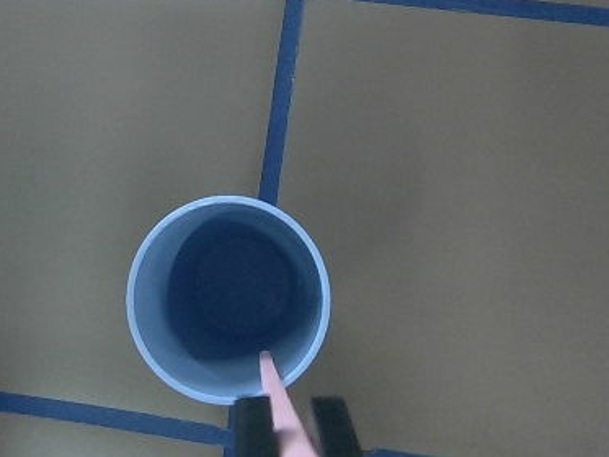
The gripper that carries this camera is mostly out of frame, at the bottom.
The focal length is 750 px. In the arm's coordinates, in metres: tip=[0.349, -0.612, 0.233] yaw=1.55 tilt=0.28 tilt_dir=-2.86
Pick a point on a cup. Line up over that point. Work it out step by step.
Cup: pixel (227, 276)
Spot straight below the gripper: (297, 383)
Gap right in the picture ~ -0.036 m
Gap up in the picture ~ 0.043 m
Picture right, in the arm's axes = (cos(yaw), sin(yaw)) = (cos(1.55), sin(1.55)) = (0.021, 1.000)
Picture up, in the arm's axes = (-sin(yaw), cos(yaw)) = (-1.000, 0.021)
Move = gap right * picture right + gap up * picture up = -0.036 * (0.021, 1.000) + 0.043 * (-1.000, 0.021) = (-0.044, -0.035) m
Target = tip + move = (0.349, -0.612) + (-0.044, -0.035) = (0.305, -0.647) m
Distance to move = sqrt((-0.044)**2 + (-0.035)**2) = 0.056 m
Lined up before the move (within 0.02 m)? 0.056 >= 0.02, so no
